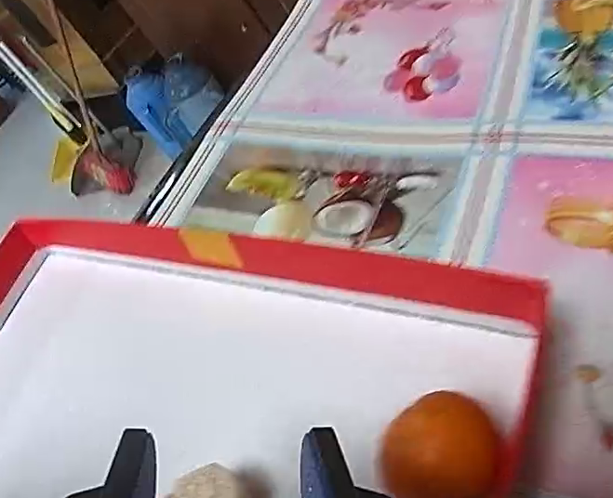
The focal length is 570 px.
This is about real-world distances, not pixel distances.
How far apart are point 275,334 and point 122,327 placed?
0.08m

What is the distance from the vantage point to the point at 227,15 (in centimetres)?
142.7

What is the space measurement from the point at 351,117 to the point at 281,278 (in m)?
0.11

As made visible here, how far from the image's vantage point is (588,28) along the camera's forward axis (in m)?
0.25

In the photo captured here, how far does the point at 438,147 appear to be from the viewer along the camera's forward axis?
244mm

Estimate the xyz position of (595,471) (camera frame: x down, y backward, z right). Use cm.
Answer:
(5.9, -13.7, 8.3)

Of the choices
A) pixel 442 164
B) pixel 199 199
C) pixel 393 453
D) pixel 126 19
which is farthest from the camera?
pixel 126 19

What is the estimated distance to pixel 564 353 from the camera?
164 mm

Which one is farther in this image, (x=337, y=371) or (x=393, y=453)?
(x=337, y=371)

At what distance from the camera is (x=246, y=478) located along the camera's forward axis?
0.17 metres

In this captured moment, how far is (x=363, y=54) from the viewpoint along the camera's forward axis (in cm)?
31.0

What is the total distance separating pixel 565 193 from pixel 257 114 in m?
0.17

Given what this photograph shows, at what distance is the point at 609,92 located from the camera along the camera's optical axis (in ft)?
0.72

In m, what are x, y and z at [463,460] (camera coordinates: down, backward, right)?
(0.049, -0.125, 0.038)

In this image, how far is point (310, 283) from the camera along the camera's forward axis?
20.3 centimetres

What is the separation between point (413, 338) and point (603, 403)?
0.213 feet

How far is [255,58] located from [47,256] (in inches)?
53.02

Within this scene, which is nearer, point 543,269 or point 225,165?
point 543,269

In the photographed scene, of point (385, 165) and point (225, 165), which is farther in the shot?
point (225, 165)

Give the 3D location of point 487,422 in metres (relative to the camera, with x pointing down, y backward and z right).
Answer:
(0.041, -0.132, 0.046)

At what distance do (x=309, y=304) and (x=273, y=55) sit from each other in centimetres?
19.4

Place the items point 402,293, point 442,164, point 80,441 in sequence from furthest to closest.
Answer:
point 442,164 > point 80,441 > point 402,293

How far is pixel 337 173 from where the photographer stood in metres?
0.26
